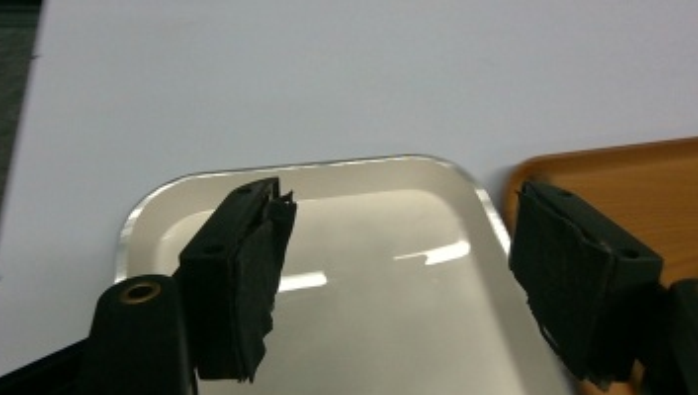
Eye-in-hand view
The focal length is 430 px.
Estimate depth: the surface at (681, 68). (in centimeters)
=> The depth is 29.2 centimeters.
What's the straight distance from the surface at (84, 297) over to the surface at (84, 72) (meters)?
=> Close to 0.123 meters.
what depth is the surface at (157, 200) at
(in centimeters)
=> Maybe 17.2 centimeters.
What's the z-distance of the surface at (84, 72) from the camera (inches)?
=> About 8.7 inches.
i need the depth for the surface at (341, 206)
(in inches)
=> 7.8 inches from the camera.
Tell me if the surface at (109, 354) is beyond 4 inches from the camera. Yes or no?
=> No.
